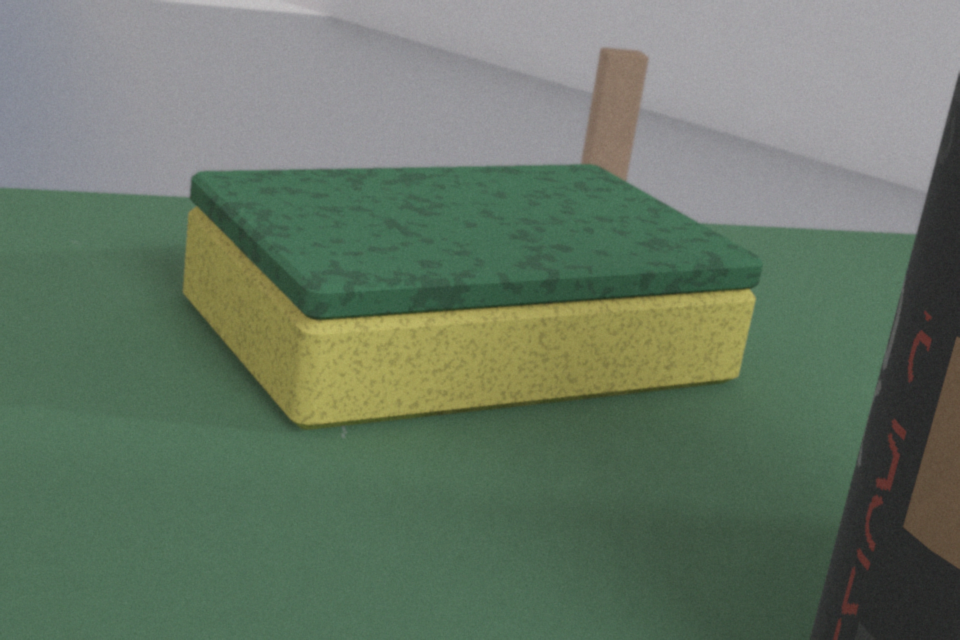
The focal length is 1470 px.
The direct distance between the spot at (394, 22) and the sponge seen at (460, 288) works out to 435.2cm.
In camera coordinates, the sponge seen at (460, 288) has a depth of 24.3cm.
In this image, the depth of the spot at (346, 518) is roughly 21.7cm.
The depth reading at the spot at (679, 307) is 26.8cm.
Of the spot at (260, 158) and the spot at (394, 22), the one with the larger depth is the spot at (394, 22).
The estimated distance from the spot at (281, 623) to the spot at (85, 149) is 293.4cm.
